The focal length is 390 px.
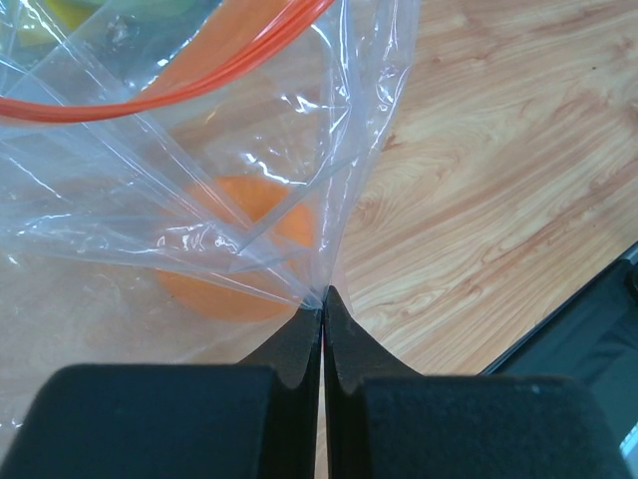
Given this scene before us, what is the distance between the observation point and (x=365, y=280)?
299 mm

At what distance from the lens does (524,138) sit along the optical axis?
392mm

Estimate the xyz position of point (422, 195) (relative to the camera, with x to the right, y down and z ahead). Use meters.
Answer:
(0.083, -0.041, 0.335)

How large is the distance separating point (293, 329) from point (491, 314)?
0.924ft

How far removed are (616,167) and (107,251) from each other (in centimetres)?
51.0

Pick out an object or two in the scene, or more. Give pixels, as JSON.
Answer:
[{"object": "small orange", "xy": [231, 251]}]

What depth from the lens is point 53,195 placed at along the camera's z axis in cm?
23.7

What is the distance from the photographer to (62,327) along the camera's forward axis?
227 millimetres

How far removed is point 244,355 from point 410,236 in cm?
16.0

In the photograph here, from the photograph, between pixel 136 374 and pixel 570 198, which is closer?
pixel 136 374

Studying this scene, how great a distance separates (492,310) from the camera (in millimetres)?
333

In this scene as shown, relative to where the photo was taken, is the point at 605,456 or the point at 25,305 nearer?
the point at 605,456

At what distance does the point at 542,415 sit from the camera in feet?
0.100

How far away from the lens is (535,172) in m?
0.388

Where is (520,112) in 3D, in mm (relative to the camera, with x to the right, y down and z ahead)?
(202, -135, 399)

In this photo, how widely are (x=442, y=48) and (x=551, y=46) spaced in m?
0.159

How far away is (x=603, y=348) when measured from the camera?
1.185 ft

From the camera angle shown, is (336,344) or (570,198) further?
(570,198)
